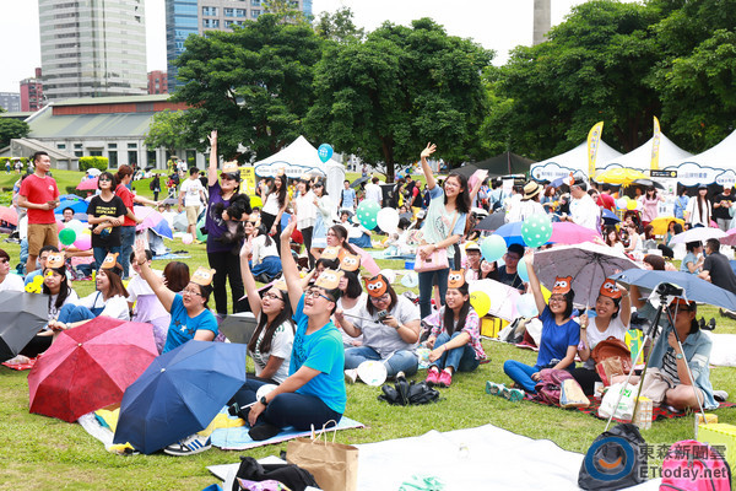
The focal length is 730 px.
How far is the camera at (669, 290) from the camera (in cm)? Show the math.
Opposite edges: (655, 289), (683, 290)
Actual span ≈ 18.4 cm
Span in the image = √((683 − 655)² + (290 − 289)²) = 28 px
Depth = focal length × actual span / span in the image = 730 × 18.4 / 28 = 479.7 cm
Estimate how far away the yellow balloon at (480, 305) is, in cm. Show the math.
Opposite edges: (480, 290), (480, 317)
Actual span ≈ 29.4 cm
Span in the image = 317 − 290 = 27 px
Depth = focal length × actual span / span in the image = 730 × 29.4 / 27 = 794.9 cm
